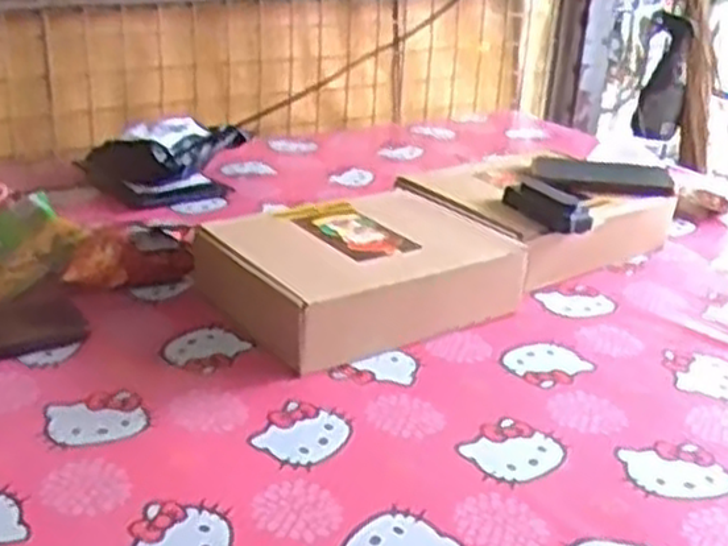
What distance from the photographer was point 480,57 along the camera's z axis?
1.734m

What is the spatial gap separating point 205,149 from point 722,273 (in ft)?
2.075

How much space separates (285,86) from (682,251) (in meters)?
0.668

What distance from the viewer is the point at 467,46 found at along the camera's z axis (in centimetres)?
169.1

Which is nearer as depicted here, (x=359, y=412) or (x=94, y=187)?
(x=359, y=412)

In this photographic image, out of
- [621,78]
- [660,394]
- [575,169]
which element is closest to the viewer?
[660,394]

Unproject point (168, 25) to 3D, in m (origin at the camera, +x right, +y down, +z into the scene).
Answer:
(-0.272, -0.343, 1.357)

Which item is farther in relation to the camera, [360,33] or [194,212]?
[360,33]

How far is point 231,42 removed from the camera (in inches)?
56.51

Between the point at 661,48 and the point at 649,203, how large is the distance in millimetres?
938

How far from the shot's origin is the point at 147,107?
1.402m

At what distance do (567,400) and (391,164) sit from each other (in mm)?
770

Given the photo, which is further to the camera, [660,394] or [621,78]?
[621,78]

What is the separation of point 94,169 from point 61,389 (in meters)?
0.470

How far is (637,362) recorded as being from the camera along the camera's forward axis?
0.917 meters

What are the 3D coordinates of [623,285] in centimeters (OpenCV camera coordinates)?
(28.1, 1.4, 106.7)

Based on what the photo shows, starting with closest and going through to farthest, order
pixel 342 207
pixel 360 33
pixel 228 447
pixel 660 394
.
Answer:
pixel 228 447
pixel 660 394
pixel 342 207
pixel 360 33

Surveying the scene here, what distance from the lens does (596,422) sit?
813 millimetres

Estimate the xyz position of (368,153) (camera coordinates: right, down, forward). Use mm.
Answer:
(7, -189, 1550)

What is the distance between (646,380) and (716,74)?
4.370ft

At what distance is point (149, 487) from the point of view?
2.300 ft

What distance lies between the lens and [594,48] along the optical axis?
5.969 ft

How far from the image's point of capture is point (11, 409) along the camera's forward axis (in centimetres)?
77.4
